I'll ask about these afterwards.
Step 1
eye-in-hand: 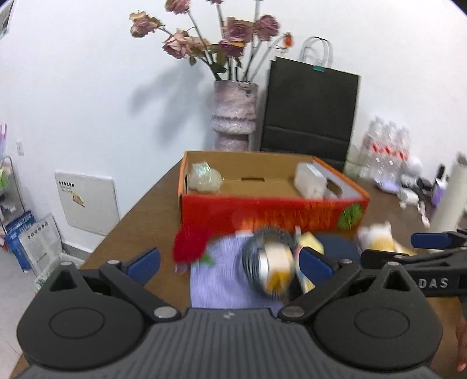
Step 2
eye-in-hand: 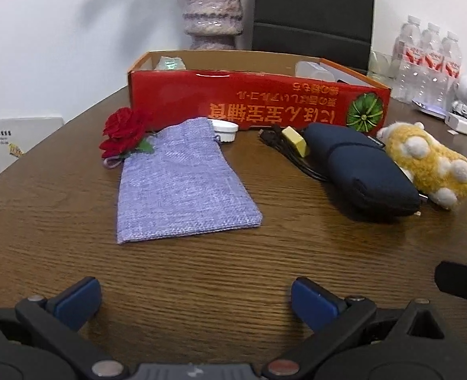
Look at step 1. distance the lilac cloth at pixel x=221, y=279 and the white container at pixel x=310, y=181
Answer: 29.2 centimeters
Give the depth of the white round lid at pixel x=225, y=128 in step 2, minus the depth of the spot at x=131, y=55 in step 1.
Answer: -30.6 centimeters
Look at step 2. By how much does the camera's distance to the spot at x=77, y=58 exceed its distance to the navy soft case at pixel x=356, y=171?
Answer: 51.4 centimeters
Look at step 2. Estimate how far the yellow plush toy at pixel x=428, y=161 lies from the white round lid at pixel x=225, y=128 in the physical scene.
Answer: 20.3 centimeters
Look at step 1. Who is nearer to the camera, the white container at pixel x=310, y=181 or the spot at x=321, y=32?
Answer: the white container at pixel x=310, y=181
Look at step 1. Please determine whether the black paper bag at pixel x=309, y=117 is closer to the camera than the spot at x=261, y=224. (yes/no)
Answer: no
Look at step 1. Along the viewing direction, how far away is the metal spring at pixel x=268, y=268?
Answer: 22.0 centimeters
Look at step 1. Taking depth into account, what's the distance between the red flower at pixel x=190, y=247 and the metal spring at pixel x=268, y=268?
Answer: 9.4 centimeters
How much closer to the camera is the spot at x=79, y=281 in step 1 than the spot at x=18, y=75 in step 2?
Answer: 68.9 centimeters
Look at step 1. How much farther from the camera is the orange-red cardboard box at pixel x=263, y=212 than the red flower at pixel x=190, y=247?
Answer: 5.6 centimeters
